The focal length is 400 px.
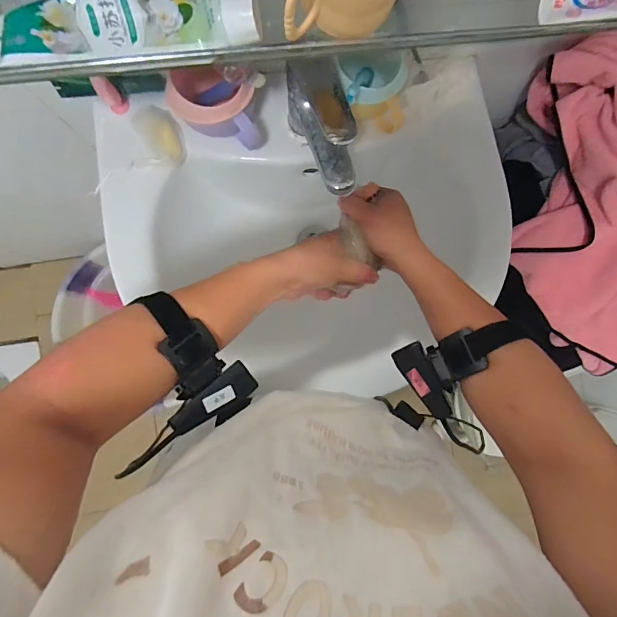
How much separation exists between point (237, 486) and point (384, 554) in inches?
3.35

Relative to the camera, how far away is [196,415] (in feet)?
1.061

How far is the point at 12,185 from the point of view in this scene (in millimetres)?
1236

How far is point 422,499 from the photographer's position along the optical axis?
24.9 centimetres

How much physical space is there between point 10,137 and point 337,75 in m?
1.196

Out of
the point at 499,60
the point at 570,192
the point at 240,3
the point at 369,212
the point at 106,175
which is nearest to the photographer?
the point at 240,3

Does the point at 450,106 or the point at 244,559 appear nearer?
the point at 244,559

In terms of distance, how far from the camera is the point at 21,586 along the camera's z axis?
0.599 feet

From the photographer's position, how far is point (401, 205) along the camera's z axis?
0.384 meters

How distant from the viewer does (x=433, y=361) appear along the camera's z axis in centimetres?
34.8

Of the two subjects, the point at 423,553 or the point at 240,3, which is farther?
the point at 240,3

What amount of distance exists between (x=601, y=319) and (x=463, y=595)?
1.851ft

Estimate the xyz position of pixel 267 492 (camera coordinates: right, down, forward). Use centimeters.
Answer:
(-2.2, 10.3, 23.5)

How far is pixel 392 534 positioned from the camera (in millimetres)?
216

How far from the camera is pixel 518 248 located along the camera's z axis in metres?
0.611

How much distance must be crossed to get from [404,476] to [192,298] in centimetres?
20.3

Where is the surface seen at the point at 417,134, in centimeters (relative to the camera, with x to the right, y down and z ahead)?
(14.4, -22.7, 49.7)

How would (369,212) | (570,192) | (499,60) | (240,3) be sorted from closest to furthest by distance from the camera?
(240,3), (369,212), (570,192), (499,60)

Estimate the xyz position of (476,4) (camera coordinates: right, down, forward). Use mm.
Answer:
(193, -347, 419)

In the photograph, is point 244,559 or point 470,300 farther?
point 470,300

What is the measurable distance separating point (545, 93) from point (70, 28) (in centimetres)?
61.2

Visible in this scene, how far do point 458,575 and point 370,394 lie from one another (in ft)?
0.907

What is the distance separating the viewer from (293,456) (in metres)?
0.274
